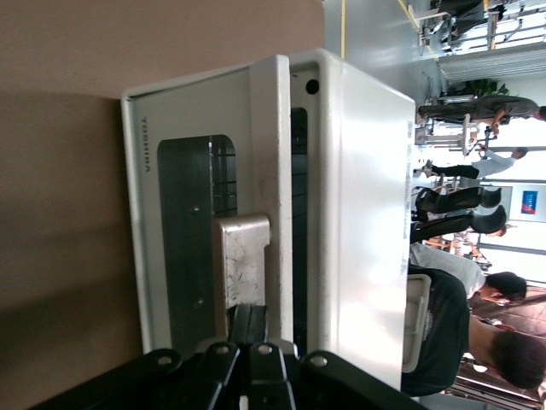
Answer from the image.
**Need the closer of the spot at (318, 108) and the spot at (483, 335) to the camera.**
the spot at (318, 108)

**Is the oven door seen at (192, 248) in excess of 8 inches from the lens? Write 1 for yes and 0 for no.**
1

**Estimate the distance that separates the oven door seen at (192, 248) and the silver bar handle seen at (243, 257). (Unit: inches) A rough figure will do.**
approximately 5 inches

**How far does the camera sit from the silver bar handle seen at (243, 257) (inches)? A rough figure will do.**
approximately 6 inches

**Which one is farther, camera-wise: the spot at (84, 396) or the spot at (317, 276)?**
the spot at (317, 276)

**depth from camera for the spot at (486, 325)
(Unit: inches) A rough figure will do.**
approximately 51 inches

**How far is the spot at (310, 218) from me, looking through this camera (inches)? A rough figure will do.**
approximately 7 inches

